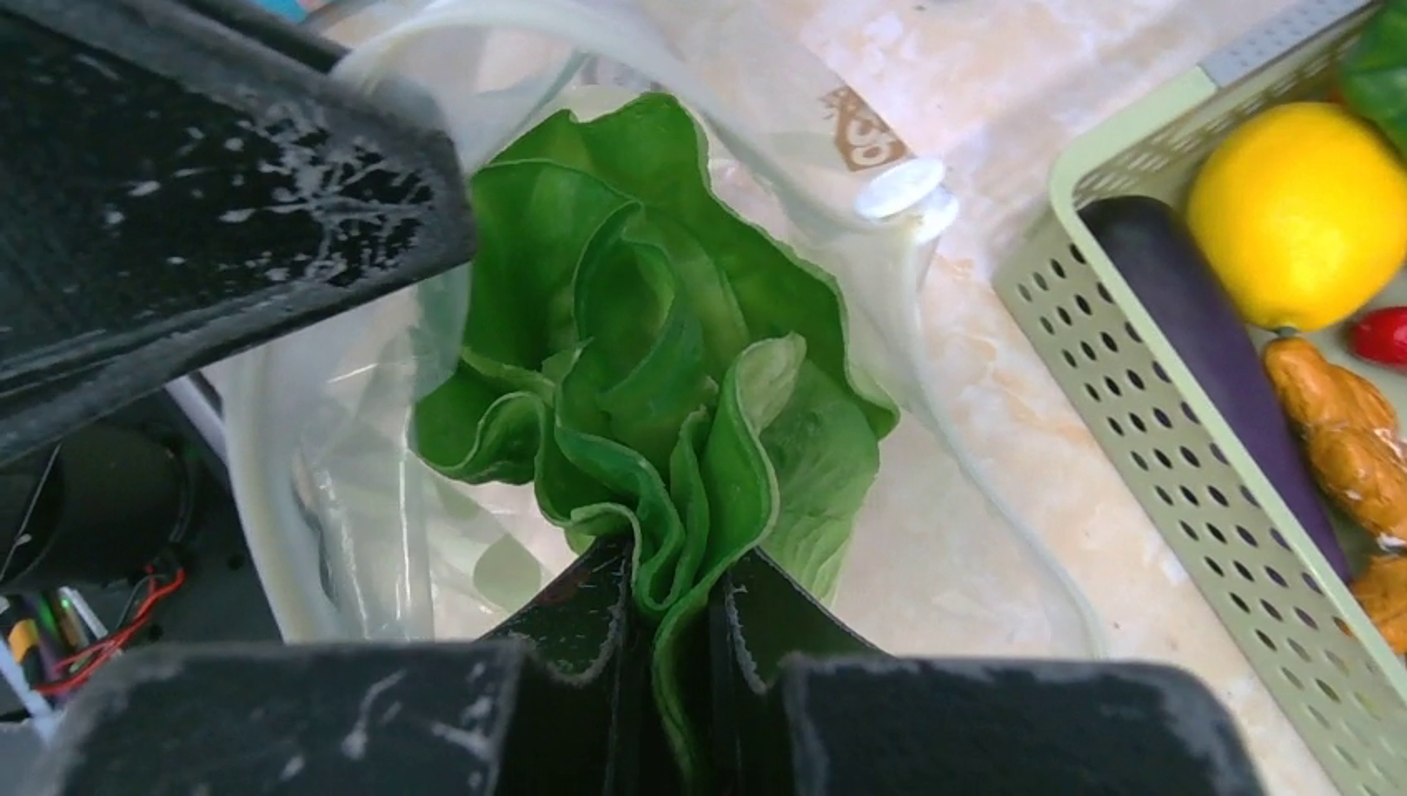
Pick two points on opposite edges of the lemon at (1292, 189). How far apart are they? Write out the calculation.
Physical size ~ 7.4 cm
Edges: (1250, 120), (1362, 303)
Size in pixels = sqrt((1362 - 1250)**2 + (303 - 120)**2) = 215 px
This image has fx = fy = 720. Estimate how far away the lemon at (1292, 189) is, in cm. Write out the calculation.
Depth = focal length * physical size / size in pixels = 720 * 7.4 / 215 = 24.8 cm
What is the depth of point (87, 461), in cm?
23.9
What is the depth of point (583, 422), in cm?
11.2
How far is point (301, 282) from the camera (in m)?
0.062
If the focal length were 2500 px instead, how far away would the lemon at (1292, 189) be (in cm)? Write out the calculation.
Depth = focal length * physical size / size in pixels = 2500 * 7.4 / 215 = 86.0 cm
